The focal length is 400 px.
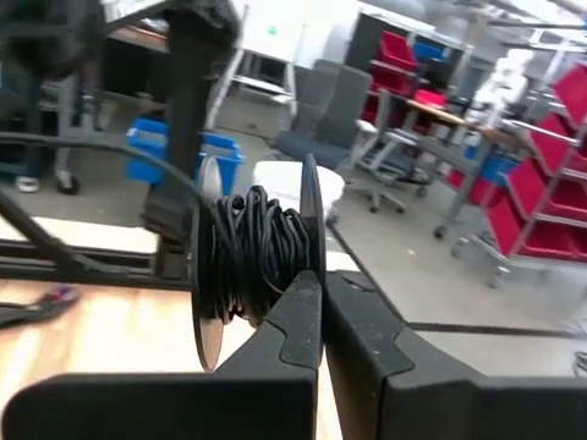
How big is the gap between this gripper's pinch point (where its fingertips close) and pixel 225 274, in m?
0.033

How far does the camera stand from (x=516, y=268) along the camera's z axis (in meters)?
3.364

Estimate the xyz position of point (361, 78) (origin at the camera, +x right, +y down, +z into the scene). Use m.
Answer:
(0.488, -1.019, 2.868)

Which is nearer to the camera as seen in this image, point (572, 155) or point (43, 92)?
point (43, 92)

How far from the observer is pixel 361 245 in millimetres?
2892

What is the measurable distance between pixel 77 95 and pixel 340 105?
5.745 ft

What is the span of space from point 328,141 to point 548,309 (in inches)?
78.06

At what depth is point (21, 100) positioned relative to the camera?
2315mm

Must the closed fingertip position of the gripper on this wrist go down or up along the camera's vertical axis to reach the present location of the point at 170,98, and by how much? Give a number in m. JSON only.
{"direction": "up", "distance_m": 0.174}

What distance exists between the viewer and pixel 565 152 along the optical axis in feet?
8.446

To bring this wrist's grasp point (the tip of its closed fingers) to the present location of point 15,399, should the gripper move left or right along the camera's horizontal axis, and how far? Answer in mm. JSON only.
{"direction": "left", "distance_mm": 33}

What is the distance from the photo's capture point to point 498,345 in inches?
87.76

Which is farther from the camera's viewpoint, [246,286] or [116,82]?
[116,82]

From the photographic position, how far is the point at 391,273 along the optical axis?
263.4 cm

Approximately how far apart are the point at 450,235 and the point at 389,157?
901 millimetres

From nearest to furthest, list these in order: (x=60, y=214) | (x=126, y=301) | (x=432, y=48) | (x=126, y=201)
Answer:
(x=126, y=301)
(x=60, y=214)
(x=126, y=201)
(x=432, y=48)

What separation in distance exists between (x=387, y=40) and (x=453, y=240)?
2431 mm

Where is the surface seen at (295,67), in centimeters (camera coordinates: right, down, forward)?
(1.8, -179.4, 466.7)

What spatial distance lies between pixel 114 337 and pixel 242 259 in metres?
0.459

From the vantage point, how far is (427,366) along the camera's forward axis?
6.0 centimetres

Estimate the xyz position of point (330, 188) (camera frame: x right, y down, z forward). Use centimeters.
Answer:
(17.1, -14.4, 184.3)

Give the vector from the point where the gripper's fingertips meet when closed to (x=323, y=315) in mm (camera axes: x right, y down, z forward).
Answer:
(-1, 2, -20)

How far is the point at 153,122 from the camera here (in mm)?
2101

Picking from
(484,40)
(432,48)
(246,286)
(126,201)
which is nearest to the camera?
(246,286)

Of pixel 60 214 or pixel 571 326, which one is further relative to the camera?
pixel 571 326

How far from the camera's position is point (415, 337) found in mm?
70

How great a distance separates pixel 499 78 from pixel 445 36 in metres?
2.354
